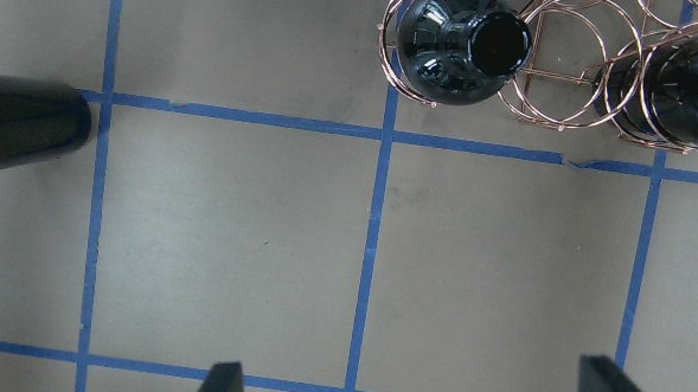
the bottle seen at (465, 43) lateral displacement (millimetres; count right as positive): +28
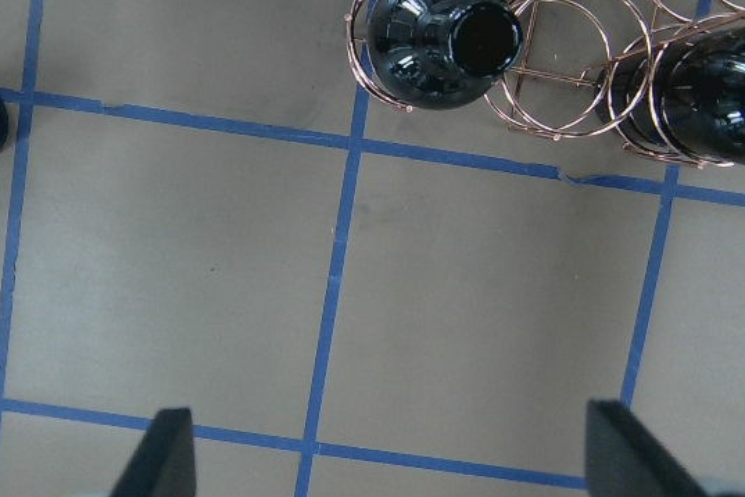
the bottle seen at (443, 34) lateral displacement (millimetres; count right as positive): +26
